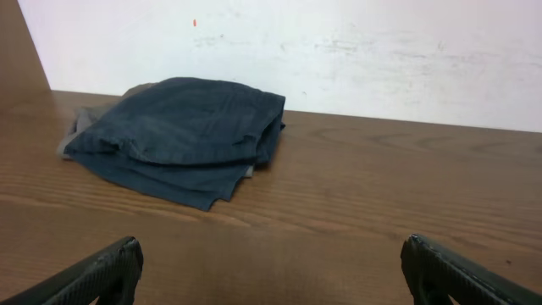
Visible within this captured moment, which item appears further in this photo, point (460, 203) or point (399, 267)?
point (460, 203)

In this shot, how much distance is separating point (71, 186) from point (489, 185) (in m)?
0.595

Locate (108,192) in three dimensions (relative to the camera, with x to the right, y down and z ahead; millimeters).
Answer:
(-209, 51, 347)

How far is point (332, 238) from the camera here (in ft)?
1.010

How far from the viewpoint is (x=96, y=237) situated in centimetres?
28.7

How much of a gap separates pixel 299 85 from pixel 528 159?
440 millimetres

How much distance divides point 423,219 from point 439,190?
0.081 metres

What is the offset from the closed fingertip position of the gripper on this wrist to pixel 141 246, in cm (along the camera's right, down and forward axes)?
(-13.5, 6.3, 18.7)

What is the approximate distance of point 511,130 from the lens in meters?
0.590

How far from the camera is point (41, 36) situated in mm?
541

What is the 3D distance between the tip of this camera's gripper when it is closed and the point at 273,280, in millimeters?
187

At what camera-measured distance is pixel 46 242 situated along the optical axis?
0.278m

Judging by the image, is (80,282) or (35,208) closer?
(80,282)

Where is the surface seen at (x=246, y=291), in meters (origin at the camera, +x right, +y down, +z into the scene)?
(-0.025, 0.125, 0.249)

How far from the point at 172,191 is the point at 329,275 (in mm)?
211

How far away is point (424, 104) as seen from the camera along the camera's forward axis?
0.570 meters

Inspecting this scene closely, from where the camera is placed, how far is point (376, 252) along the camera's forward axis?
11.61 inches

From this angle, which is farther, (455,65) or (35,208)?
(455,65)

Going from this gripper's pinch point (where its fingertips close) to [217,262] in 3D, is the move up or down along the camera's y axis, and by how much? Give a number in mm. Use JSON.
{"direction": "down", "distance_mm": 75}

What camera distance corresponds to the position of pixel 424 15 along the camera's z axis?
48.4 centimetres

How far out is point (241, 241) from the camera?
296 mm

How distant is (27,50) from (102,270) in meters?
0.690

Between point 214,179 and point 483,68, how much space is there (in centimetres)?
54.7

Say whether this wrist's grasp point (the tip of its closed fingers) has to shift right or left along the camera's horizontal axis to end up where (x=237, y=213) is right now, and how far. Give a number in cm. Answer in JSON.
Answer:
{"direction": "left", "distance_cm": 4.2}

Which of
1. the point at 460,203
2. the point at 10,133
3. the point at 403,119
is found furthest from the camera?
the point at 403,119

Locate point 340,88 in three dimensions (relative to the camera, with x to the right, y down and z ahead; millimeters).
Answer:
(136, -132, 563)

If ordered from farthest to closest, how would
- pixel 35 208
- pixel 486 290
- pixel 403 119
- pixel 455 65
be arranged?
1. pixel 403 119
2. pixel 455 65
3. pixel 35 208
4. pixel 486 290
